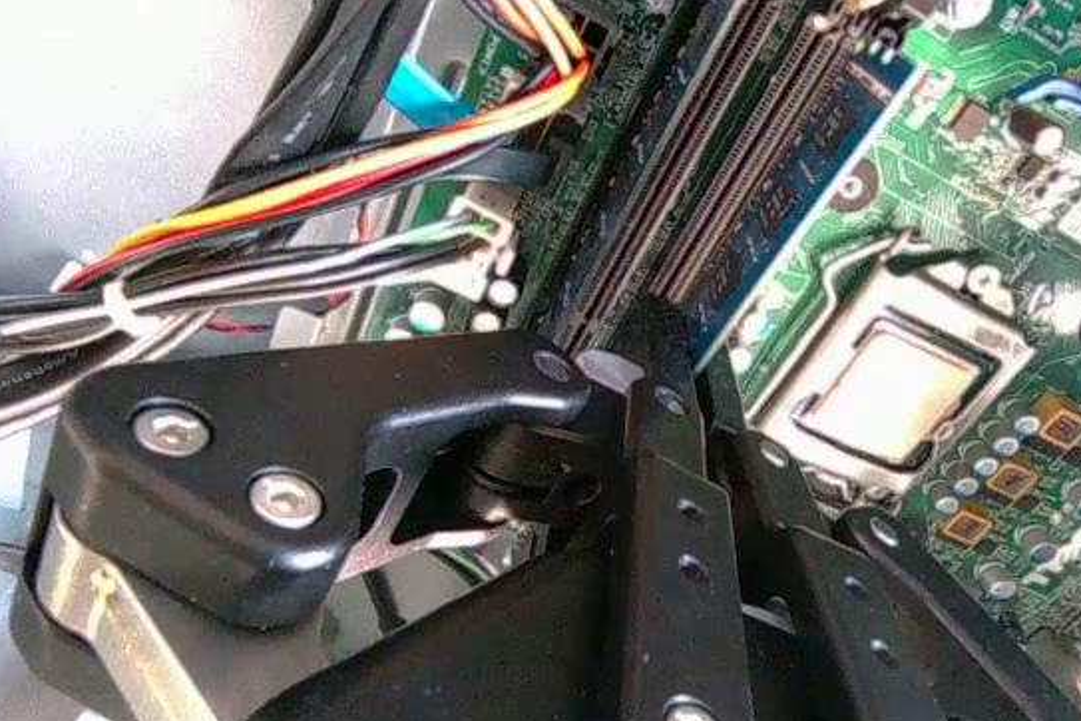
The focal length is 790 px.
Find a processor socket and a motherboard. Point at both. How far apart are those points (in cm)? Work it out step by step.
Processor socket: pixel (896, 373), depth ≈ 18.6 cm
Motherboard: pixel (958, 251), depth ≈ 17.4 cm
Offset in the image plane ≈ 2.8 cm
Depth offset = 18.6 - 17.4 = 1.2 cm
Total distance = √(offset in the image plane² + depth offset²) = √(2.8² + 1.2²) = 3.0 cm
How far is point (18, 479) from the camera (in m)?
0.155
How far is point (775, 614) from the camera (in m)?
0.098
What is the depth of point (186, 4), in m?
0.161
